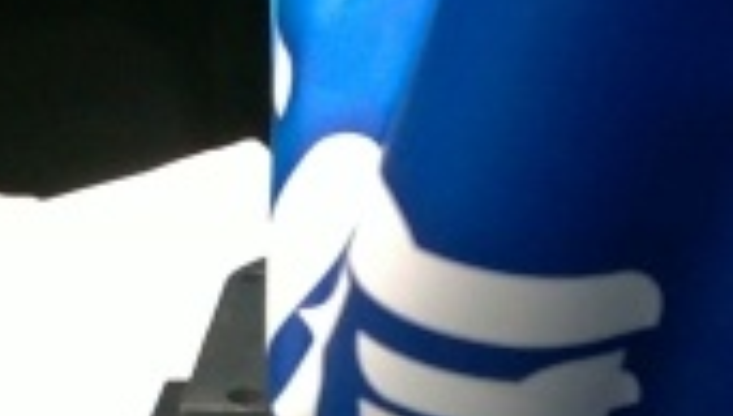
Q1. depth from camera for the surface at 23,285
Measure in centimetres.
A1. The surface at 23,285 sits about 52.5 cm away.

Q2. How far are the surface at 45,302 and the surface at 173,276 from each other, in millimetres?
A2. Around 80 mm, point to point.

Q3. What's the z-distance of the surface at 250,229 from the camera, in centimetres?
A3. Roughly 62.2 cm.

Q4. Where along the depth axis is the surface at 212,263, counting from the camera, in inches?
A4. About 23.1 in from the camera.

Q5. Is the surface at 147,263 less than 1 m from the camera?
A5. yes

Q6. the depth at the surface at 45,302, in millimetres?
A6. Somewhere near 527 mm.

